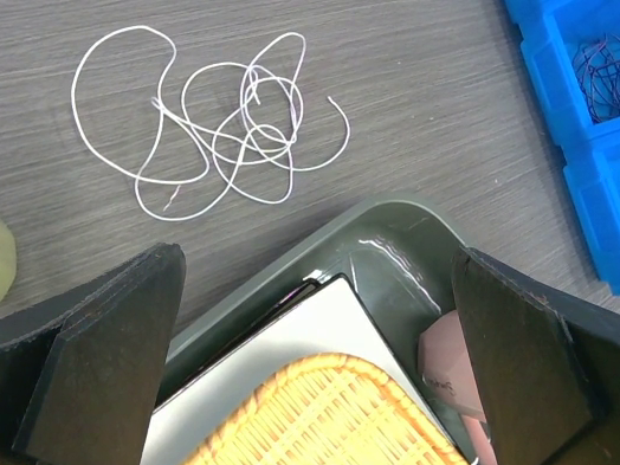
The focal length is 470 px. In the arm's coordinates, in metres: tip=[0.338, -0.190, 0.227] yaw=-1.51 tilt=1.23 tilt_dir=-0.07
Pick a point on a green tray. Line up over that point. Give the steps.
Green tray: pixel (393, 244)
Spot straight below the gripper: (235, 304)
Error right in the picture ≈ 0.138 m
Error up in the picture ≈ 0.059 m
Picture right, in the arm's axes = (cos(yaw), sin(yaw)) = (cos(-1.51), sin(-1.51)) = (0.061, -0.998)
Picture up, in the arm's axes = (-sin(yaw), cos(yaw)) = (0.998, 0.061)
Move = error right * picture right + error up * picture up = 0.138 * (0.061, -0.998) + 0.059 * (0.998, 0.061) = (0.067, -0.134) m
New position = tip + move = (0.338, -0.190) + (0.067, -0.134) = (0.405, -0.324) m
Distance to move = sqrt(0.067^2 + (-0.134)^2) = 0.150 m
Lined up already (within 0.02 m)? 0.150 >= 0.02, so no
